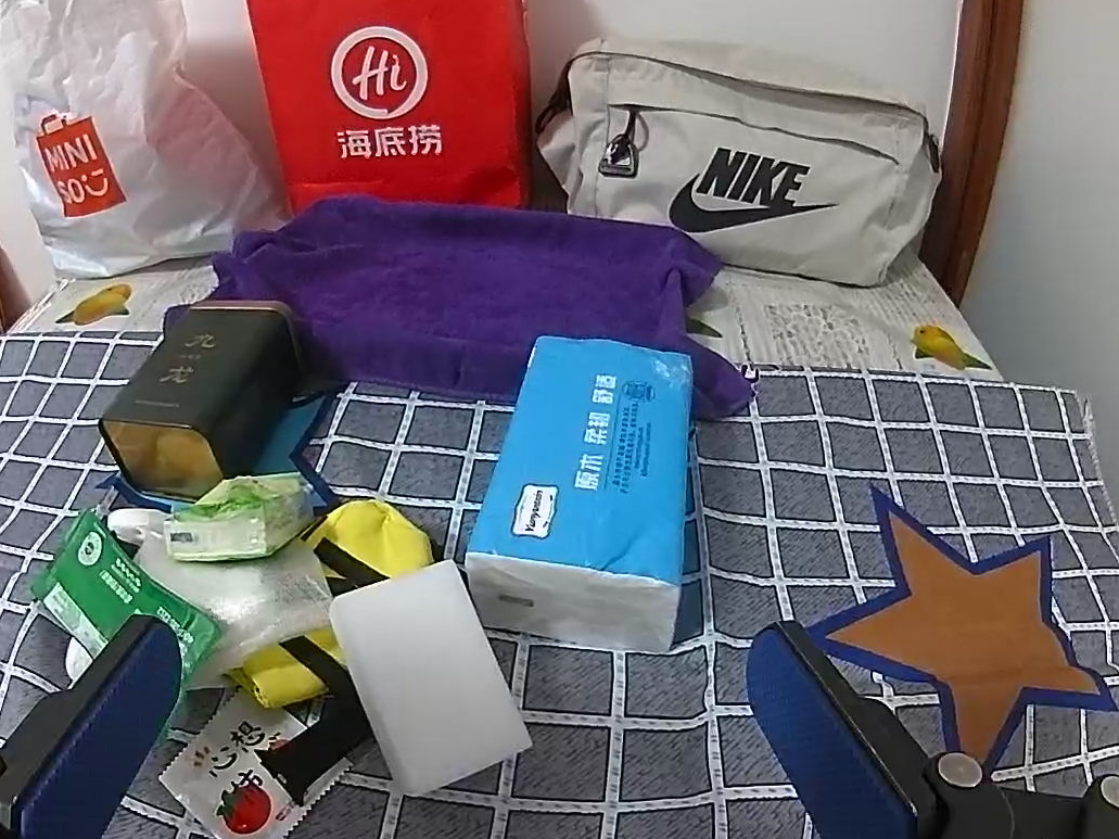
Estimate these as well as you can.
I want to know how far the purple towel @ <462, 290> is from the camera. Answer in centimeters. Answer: 50.9 centimeters
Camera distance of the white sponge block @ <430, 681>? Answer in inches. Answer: 9.3 inches
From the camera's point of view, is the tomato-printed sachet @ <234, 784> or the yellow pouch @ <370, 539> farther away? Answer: the yellow pouch
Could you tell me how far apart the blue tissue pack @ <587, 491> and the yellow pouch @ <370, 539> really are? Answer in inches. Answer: 4.1 inches
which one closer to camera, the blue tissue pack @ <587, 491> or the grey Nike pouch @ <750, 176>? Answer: the blue tissue pack
